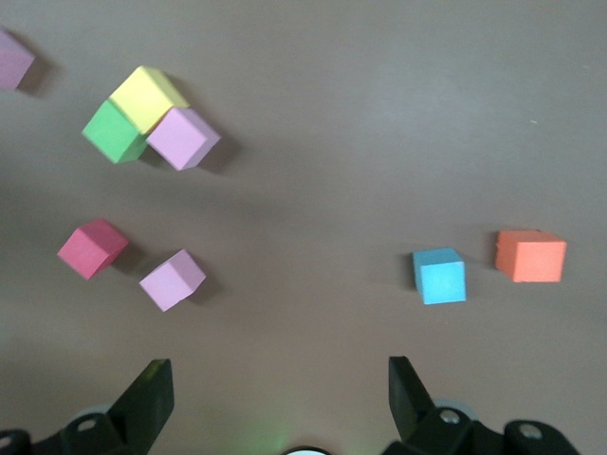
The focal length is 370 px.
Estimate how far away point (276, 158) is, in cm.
54.5
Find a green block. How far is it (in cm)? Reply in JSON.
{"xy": [110, 132], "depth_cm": 49.5}
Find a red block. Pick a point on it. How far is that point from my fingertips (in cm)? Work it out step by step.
Where the fingertips would meet: pixel (281, 362), depth: about 16.4 cm
Red block: pixel (529, 256), depth: about 49.7 cm
Ahead = object depth - fingertip depth = 49.7 - 16.4 = 33.3 cm
Right of the fingertips: about 31.7 cm
Down from the fingertips: about -2.2 cm
Distance = sqrt(ahead^2 + right^2 + down^2) = sqrt(33.3^2 + 31.7^2 + (-2.2)^2) = 46.0 cm
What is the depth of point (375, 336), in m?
0.617
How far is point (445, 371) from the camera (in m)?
0.626
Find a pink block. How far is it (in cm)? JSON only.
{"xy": [182, 137], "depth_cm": 48.7}
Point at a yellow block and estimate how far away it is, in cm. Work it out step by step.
Position in the image: (146, 95)
Opposite edges: (128, 117), (169, 81)
Size in the image = sqrt((169 - 128)^2 + (117 - 81)^2) = 55 px
Actual size: about 7.7 cm
Distance = focal length * actual size / size in the image = 370 * 7.7 / 55 = 51.8 cm
